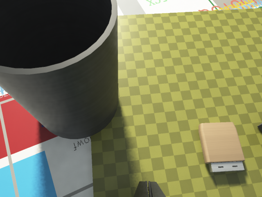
(1) is the mug near (x=69, y=84) further away than 0.04 m from cam
Return a boolean.
Solution: True
(2) What is the depth value of the plug near (x=221, y=146), in meters? Digits only.
Solution: 0.184
(3) Is the surface at (x=117, y=150) located more distant from the camera compared to the surface at (x=185, y=7)? Return a boolean.
Solution: False
(4) Guess how far the surface at (x=69, y=53) is from the lens. In meters, please. Digits only.
Solution: 0.198
